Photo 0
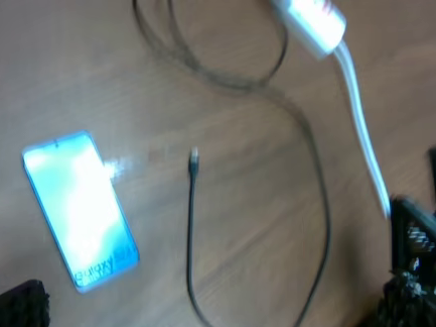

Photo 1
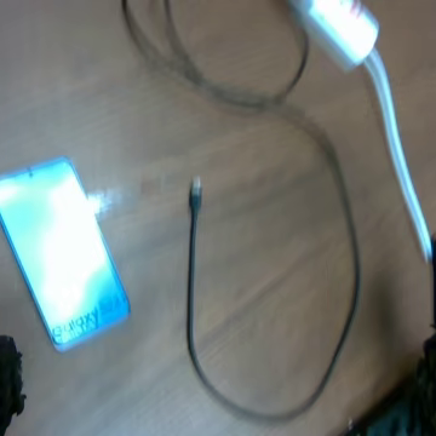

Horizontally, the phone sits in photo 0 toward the left.
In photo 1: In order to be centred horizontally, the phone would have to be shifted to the right.
